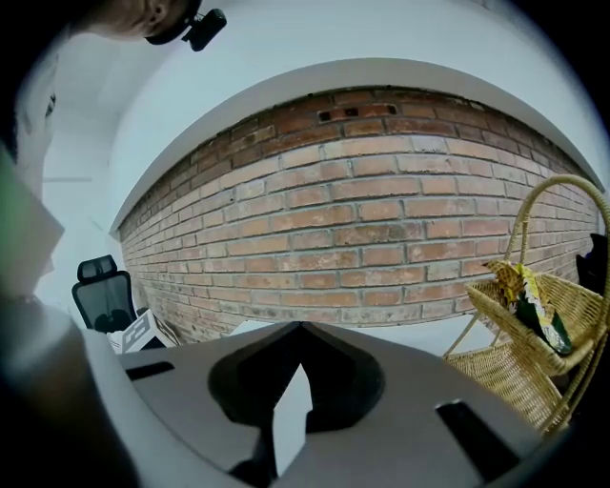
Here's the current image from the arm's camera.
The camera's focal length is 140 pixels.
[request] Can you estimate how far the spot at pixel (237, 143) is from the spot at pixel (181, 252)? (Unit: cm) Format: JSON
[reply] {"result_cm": 53.1}
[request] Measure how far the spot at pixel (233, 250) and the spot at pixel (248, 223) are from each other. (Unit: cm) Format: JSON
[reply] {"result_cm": 11.3}
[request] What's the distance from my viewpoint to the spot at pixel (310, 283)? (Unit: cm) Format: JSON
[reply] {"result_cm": 41.0}
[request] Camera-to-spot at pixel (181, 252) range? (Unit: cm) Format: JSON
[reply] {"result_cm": 55.6}
